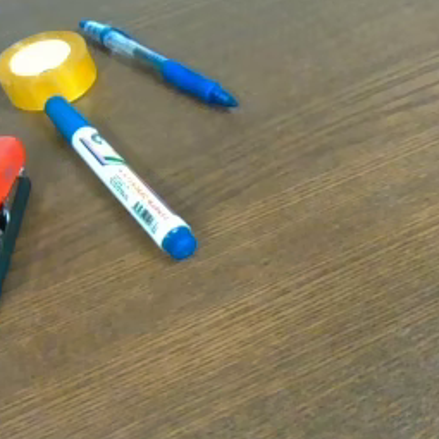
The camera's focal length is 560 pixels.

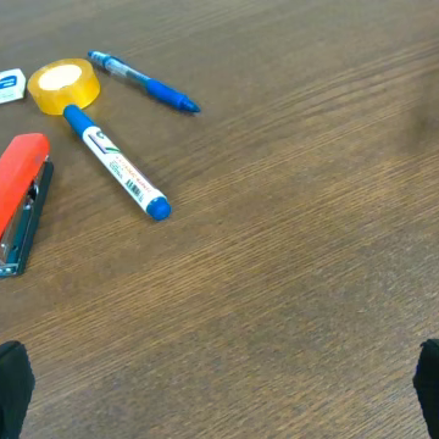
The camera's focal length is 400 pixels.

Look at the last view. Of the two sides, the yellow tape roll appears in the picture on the left.
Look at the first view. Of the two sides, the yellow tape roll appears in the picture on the left.
